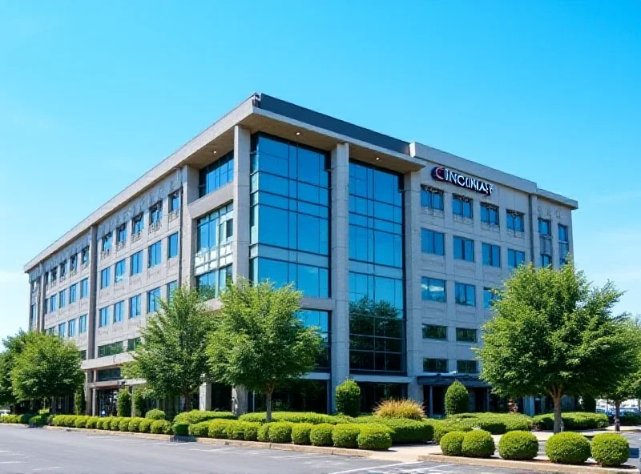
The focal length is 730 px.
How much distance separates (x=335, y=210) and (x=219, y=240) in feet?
23.8

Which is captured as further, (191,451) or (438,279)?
(438,279)

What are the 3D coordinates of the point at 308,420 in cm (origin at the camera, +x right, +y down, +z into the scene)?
(-53, 844, 3350)

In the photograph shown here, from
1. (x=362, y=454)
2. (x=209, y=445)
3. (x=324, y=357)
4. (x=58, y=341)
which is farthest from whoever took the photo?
(x=58, y=341)

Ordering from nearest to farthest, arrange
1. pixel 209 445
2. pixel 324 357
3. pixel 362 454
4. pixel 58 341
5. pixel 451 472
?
pixel 451 472 < pixel 362 454 < pixel 209 445 < pixel 324 357 < pixel 58 341

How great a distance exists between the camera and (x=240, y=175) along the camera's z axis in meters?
41.6

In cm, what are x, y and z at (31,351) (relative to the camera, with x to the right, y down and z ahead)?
(-2331, 921, 5891)

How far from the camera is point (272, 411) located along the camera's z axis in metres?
39.1

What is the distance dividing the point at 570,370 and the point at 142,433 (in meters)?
24.3

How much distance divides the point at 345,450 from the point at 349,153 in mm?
23445

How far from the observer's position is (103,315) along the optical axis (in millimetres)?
62781

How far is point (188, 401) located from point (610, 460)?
26.0 meters

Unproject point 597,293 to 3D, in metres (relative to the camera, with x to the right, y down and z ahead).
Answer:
(10.06, 2.05, 26.53)

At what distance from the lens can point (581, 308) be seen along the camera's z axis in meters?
26.4

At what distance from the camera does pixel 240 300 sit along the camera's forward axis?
35.1 metres

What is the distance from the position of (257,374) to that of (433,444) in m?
8.51

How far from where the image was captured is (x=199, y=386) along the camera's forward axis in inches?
1642

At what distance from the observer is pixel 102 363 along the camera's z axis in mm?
57375

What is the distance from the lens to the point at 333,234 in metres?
44.1

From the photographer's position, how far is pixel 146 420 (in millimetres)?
40188

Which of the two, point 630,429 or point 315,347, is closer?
point 315,347

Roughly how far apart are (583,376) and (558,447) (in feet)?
17.6

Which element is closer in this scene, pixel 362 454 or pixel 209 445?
pixel 362 454
